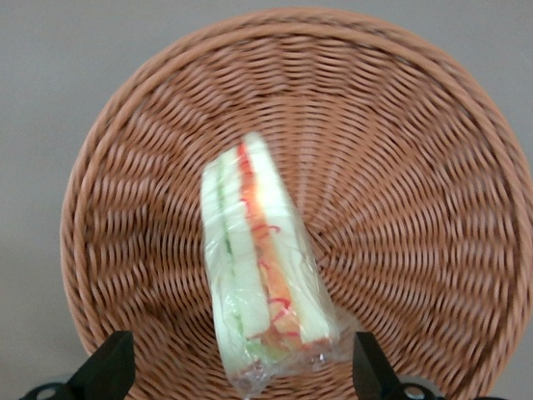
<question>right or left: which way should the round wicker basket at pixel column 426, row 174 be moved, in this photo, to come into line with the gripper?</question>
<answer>left</answer>
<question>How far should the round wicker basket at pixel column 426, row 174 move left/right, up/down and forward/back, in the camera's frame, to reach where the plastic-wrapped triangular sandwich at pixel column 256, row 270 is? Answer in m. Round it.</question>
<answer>0.11 to the left, 0.05 down, 0.08 back</answer>
